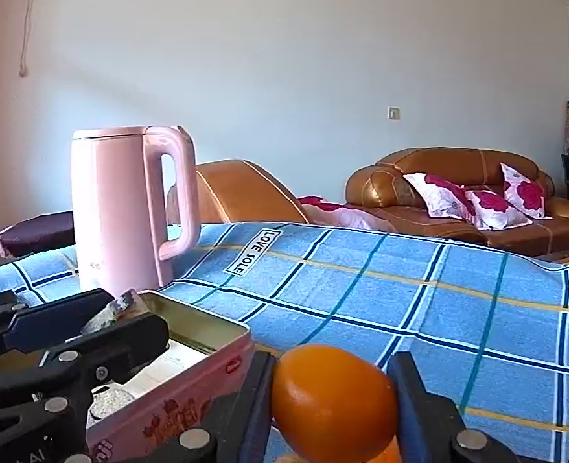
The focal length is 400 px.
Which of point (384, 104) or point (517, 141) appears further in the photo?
point (517, 141)

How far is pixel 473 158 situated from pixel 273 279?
2838mm

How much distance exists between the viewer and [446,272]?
1.355 ft

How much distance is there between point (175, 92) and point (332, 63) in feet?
3.50

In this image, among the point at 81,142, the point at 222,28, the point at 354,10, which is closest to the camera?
the point at 81,142

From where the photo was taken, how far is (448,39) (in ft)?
9.21

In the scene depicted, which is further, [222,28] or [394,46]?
[394,46]

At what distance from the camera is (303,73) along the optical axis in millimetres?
2495

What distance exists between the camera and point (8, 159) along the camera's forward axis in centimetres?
194.5

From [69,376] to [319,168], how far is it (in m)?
2.63

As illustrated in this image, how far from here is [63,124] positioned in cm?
204.3

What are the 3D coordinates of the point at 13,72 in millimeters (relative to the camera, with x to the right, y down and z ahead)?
(-1649, -971, 1840)

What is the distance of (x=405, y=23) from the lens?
2652 millimetres

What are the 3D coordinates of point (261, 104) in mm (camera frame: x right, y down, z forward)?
(-158, -811, 2449)

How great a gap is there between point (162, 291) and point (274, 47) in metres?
2.28

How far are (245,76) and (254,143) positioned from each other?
0.44 m

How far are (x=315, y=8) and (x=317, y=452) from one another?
2814mm

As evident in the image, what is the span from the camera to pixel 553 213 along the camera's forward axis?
270.9 cm

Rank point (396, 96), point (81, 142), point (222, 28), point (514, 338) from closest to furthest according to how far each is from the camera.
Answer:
point (514, 338), point (81, 142), point (222, 28), point (396, 96)

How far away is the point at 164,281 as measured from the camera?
0.52 metres

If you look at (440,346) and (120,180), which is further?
(120,180)

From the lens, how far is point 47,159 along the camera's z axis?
6.728 ft

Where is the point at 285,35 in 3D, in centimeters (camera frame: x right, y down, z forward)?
(-2.1, -128.5, 239.7)
